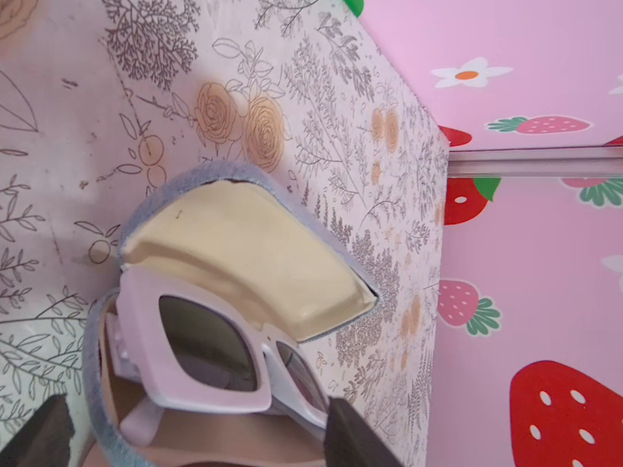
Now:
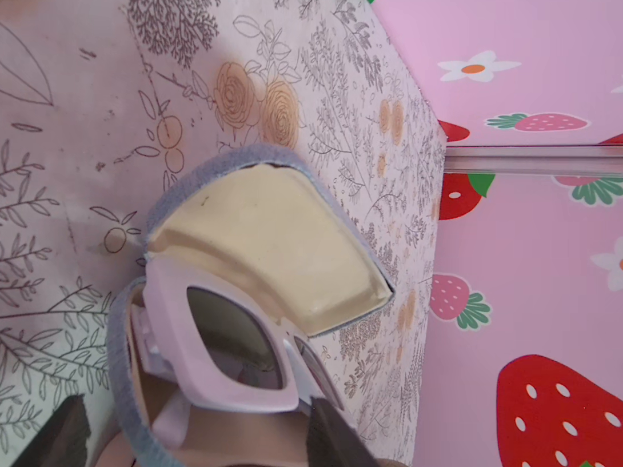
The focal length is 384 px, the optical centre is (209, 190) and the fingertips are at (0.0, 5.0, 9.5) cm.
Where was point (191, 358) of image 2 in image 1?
[157, 362]
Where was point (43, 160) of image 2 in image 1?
[29, 181]
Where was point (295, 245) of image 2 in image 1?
[274, 253]
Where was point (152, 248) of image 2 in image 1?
[128, 260]
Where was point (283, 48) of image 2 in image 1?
[265, 66]
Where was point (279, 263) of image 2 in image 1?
[262, 271]
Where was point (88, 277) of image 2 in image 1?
[74, 286]
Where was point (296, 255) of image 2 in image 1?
[277, 263]
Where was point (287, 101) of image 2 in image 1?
[271, 115]
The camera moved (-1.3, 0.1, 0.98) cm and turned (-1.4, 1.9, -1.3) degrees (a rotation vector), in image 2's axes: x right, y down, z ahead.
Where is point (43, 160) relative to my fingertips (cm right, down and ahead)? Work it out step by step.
Same point in image 1: (29, 181)
Lens distortion: small
Without the rotation = (29, 181) rotated by (1.4, -1.9, 1.3) degrees = (13, 167)
Parallax in x = 13 - 43 = -30 px
Pixels from centre = 13 - 209 = -196 px
Depth = (focal length × move right - pixels from centre × move ahead) / parallax = (384 × (-1.3) - (-196) × 0.98) / (-30) = (-499.2 - (-192.08)) / (-30) = -307.12 / (-30) = 10.2 cm
Right of the camera = (x - centre x) × depth / focal length = (43 - 209) × 10.2 / 384 = -4.4 cm
Down from the camera = (y - centre y) × depth / focal length = (160 - 190) × 10.2 / 384 = -0.8 cm
From the fingertips = (right, down, depth) - fingertips = (-4.4, -0.8, 10.2) - (0.0, 5.0, 9.5) = (-4.4, -5.8, 0.7) cm
Is that point where the fingertips would close? no
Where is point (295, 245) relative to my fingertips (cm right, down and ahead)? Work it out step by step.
Same point in image 1: (274, 253)
Lens distortion: small
Without the rotation = (274, 253) rotated by (1.4, -1.9, 1.3) degrees = (259, 244)
Parallax in x = 259 - 295 = -36 px
Pixels from centre = 259 - 209 = 50 px
Depth = (focal length × move right - pixels from centre × move ahead) / parallax = (384 × (-1.3) - 50 × 0.98) / (-36) = (-499.2 - 49) / (-36) = -548.2 / (-36) = 15.2 cm
Right of the camera ≈ 3.4 cm
Down from the camera ≈ 2.0 cm
From the fingertips = (right, down, depth) - fingertips = (3.4, 2.0, 15.2) - (0.0, 5.0, 9.5) = (3.4, -3.0, 5.7) cm
Is that point where the fingertips would close? no
